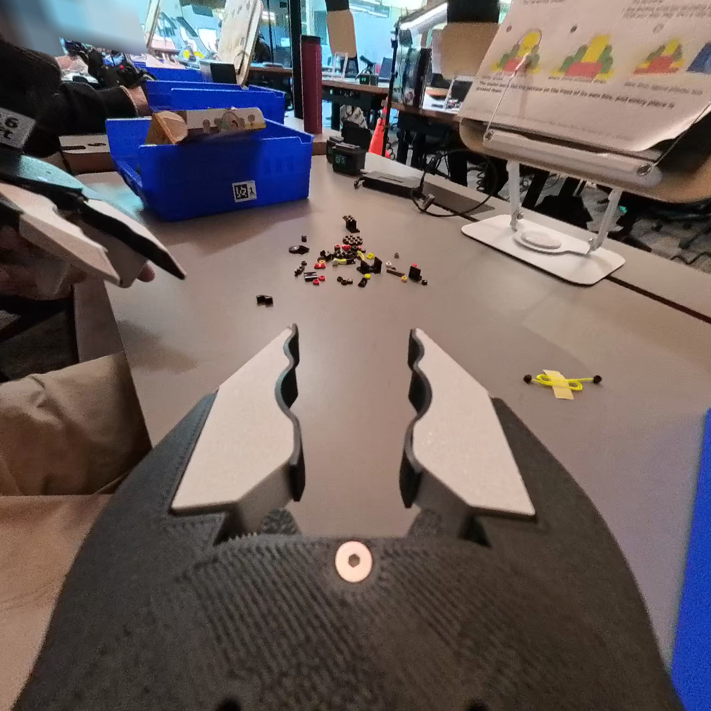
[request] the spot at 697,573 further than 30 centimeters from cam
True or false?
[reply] false
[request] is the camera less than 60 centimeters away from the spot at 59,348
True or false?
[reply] false
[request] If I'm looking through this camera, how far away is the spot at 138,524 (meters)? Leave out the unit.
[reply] 0.059
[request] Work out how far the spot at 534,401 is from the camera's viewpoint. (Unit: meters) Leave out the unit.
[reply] 0.261
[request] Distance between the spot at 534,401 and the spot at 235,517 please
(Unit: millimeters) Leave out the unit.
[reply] 270
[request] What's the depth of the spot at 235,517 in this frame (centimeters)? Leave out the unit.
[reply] 6.2
